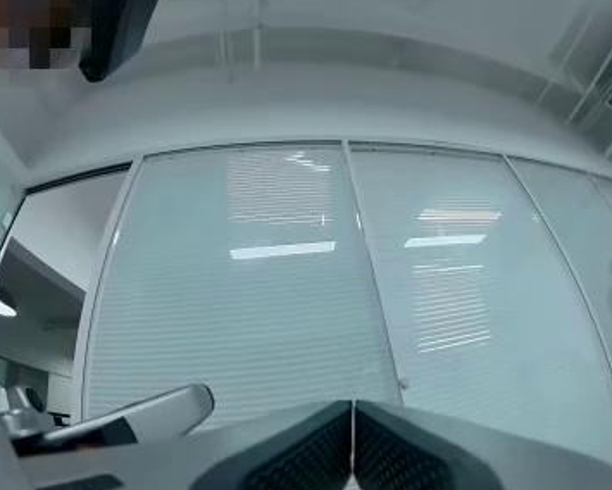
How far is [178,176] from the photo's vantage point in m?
1.063

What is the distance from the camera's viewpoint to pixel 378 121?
1.224 m

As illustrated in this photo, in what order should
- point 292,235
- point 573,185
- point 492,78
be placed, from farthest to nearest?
point 492,78 → point 573,185 → point 292,235

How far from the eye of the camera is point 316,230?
3.018 ft

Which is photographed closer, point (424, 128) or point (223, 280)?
point (223, 280)

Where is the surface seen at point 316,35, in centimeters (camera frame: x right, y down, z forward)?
(1.7, -127.9, 139.5)

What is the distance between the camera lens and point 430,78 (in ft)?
5.066

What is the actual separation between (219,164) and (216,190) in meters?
0.146

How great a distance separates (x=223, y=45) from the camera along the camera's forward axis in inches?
54.83

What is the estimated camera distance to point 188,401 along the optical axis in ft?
0.476

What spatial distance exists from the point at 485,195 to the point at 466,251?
0.359 metres

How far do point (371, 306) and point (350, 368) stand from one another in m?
0.203

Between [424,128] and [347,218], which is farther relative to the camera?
[424,128]

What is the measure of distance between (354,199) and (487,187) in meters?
0.670

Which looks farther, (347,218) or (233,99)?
(233,99)

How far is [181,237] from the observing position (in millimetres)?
911

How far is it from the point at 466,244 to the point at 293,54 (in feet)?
5.019

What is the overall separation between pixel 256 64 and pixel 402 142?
1.054 metres

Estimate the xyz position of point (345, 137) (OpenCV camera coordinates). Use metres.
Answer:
(0.168, -0.490, 1.139)

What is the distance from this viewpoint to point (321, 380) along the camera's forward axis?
26.21 inches

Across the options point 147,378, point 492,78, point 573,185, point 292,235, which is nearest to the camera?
point 147,378

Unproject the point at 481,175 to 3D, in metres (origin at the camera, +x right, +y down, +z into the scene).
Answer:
(0.842, -0.365, 1.085)

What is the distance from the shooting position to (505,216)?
0.952 m
